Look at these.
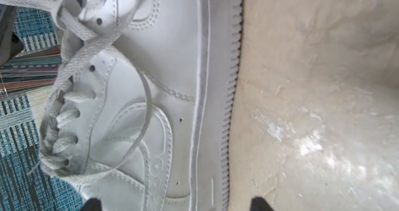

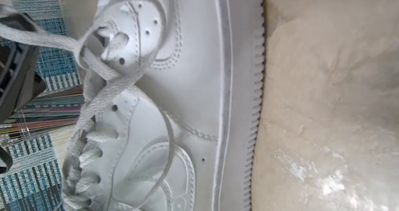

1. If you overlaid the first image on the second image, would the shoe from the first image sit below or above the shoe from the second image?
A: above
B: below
A: above
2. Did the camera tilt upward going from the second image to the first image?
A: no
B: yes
A: no
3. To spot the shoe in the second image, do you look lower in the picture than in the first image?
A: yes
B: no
A: yes
